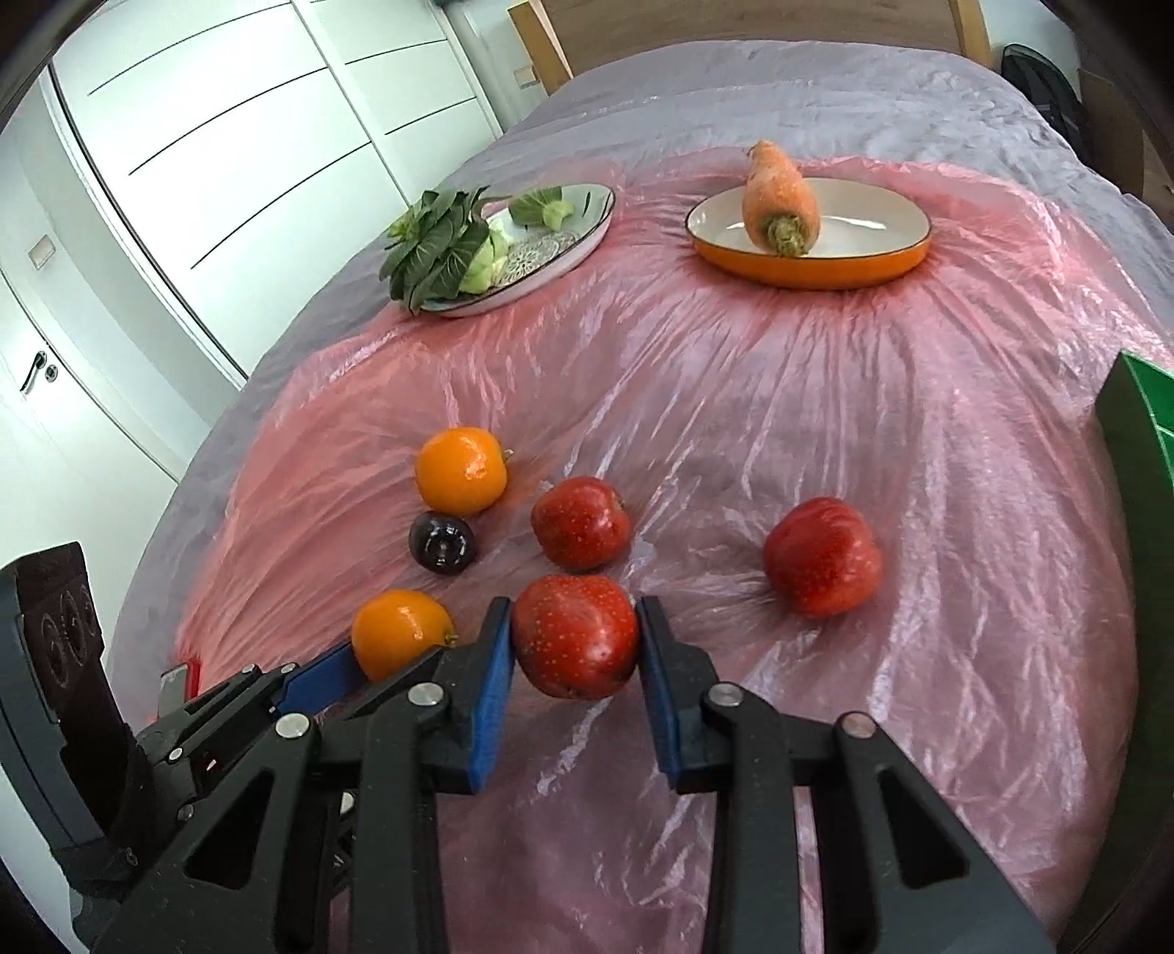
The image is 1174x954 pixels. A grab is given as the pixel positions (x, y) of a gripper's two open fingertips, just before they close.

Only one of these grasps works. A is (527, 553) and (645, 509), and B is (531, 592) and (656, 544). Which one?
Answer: A

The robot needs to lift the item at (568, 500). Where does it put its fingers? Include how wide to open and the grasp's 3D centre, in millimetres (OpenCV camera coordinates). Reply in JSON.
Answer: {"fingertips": [[528, 527], [649, 527]], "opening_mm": 47, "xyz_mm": [4, 12, 157]}

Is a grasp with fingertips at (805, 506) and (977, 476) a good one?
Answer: No

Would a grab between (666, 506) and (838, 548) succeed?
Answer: No

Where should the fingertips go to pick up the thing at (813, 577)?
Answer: [[725, 554], [912, 580]]

